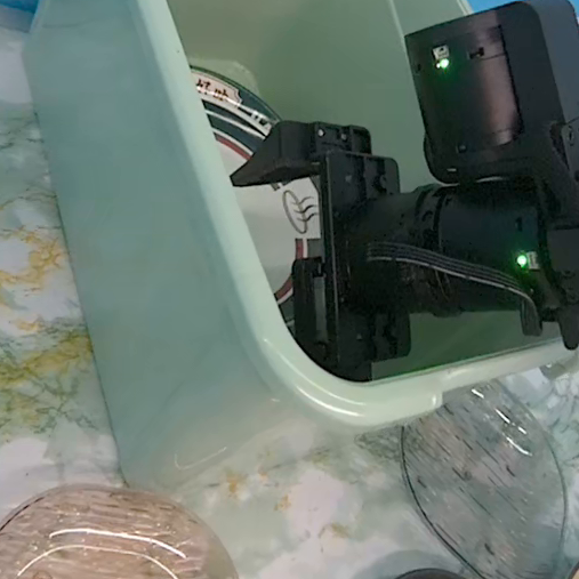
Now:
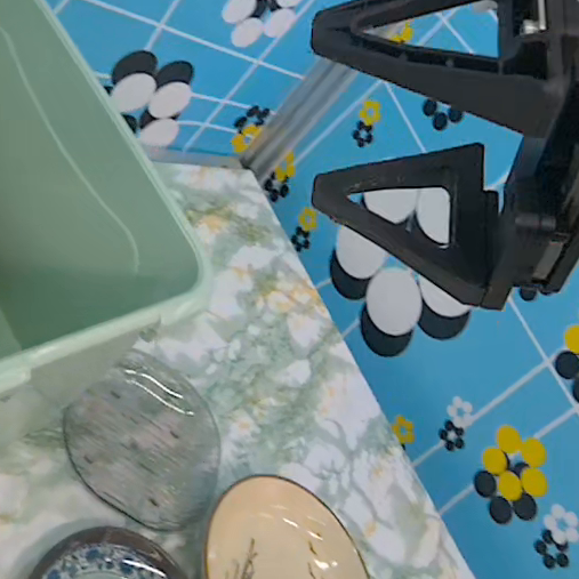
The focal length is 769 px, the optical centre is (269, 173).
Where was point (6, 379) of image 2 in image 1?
[418, 401]
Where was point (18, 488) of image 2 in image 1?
[352, 498]
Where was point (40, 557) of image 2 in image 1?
out of view
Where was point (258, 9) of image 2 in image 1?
out of view
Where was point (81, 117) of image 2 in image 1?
hidden
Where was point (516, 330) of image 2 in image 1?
out of view
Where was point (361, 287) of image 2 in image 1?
out of view
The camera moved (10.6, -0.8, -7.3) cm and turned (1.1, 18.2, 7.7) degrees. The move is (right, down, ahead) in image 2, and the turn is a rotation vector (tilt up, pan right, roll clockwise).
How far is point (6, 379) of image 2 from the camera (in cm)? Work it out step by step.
Match in image 1: (418, 401)
Lens distortion: small, but non-square pixels can throw off triangulation
Estimated depth ≈ 38.1 cm
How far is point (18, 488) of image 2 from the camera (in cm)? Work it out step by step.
Match in image 1: (352, 498)
Lens distortion: small, but non-square pixels can throw off triangulation
Estimated depth ≈ 55.5 cm
